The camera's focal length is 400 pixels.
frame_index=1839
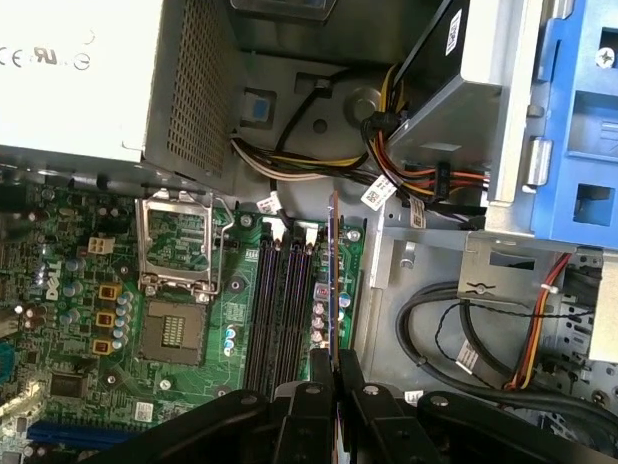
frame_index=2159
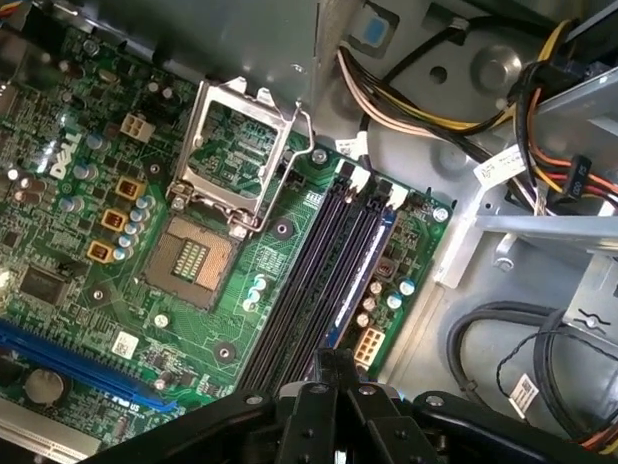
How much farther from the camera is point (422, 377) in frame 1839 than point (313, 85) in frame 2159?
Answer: 4.8 inches
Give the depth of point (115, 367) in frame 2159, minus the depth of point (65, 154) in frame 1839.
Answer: 3.7 inches
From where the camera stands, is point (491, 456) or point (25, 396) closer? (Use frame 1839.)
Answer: point (491, 456)
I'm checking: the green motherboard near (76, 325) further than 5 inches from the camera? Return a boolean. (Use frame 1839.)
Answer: true
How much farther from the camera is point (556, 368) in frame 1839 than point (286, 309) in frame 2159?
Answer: 2.6 inches
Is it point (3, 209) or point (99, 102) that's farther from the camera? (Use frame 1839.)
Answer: point (3, 209)
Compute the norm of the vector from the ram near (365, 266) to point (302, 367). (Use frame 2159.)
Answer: approx. 2.6 inches
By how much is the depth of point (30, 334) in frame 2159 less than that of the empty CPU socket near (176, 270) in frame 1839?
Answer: 1.8 inches
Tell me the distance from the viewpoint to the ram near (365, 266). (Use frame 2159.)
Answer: approx. 7.9 inches
